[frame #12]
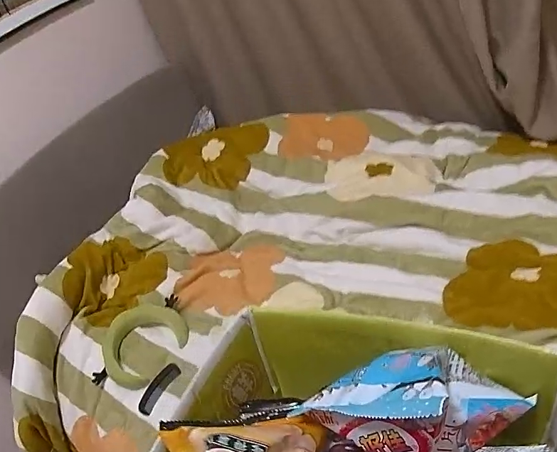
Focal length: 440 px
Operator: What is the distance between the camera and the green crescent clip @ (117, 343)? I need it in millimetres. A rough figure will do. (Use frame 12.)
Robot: 840 mm.
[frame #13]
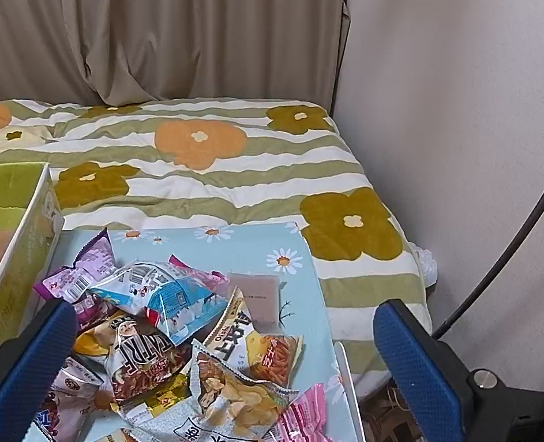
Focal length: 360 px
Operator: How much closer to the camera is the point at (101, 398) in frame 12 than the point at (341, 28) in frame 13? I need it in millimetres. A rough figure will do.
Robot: 514 mm.
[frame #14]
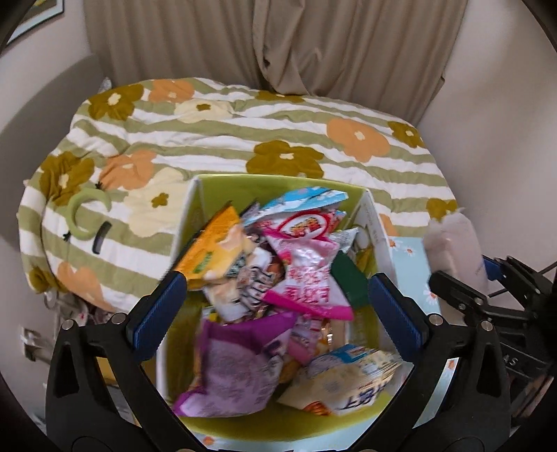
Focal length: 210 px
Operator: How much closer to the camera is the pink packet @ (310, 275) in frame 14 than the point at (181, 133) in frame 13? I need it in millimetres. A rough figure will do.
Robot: 867 mm.
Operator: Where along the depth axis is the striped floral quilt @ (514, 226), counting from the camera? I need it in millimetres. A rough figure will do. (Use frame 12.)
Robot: 736 mm.
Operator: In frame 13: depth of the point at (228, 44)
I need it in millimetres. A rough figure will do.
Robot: 1373 mm.
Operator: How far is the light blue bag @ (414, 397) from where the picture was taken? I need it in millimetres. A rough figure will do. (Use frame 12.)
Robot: 208 mm.
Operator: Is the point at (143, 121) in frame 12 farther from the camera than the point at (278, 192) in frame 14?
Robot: Yep.
